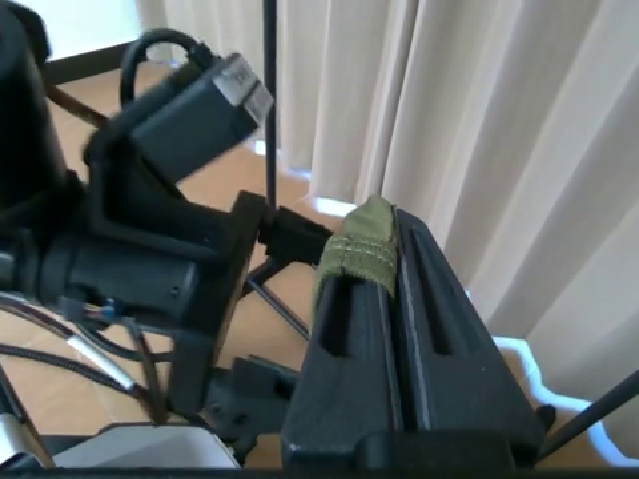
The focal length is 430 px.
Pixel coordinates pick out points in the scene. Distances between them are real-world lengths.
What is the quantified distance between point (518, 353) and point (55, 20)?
1.98 metres

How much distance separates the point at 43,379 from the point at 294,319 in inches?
22.40

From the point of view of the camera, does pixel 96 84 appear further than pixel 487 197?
Yes

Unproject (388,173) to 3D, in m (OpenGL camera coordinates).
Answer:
(0.160, 0.154, -1.009)

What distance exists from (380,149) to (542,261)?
17.08 inches

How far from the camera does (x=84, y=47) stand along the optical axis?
1810 millimetres

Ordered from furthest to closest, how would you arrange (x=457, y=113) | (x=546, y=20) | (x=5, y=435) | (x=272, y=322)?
(x=272, y=322), (x=457, y=113), (x=546, y=20), (x=5, y=435)

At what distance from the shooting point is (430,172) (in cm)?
94.5

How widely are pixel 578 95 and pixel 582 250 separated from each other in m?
0.28

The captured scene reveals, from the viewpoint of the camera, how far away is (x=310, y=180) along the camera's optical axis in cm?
122.0

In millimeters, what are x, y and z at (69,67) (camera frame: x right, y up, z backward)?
(-987, 685, -1784)

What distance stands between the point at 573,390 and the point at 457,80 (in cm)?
74.8

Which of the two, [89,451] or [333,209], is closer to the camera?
[89,451]

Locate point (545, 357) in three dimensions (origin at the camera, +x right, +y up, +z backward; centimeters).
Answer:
(52.4, -27.4, -97.7)

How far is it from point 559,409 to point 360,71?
87.7 centimetres

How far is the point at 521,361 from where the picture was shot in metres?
1.03

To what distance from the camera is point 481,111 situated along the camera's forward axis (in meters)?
0.77

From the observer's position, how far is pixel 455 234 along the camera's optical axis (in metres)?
0.97

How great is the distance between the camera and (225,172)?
56.43 inches

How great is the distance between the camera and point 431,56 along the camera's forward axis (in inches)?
29.55

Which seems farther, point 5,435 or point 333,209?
point 333,209

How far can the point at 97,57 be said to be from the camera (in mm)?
1820

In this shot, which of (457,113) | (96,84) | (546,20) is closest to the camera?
(546,20)
